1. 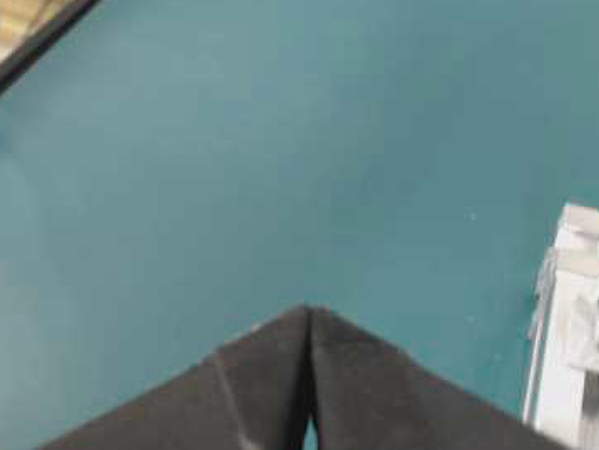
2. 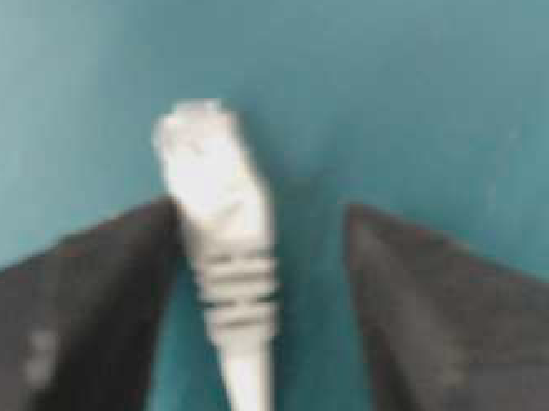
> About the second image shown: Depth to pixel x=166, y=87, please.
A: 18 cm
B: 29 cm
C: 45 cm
A
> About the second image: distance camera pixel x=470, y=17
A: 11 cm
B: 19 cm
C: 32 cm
B
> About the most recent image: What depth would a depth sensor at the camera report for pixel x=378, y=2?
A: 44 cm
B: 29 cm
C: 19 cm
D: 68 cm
C
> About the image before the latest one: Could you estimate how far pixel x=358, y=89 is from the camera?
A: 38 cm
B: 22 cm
A
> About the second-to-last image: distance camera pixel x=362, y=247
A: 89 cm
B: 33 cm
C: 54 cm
B
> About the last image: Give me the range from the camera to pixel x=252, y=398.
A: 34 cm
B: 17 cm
B
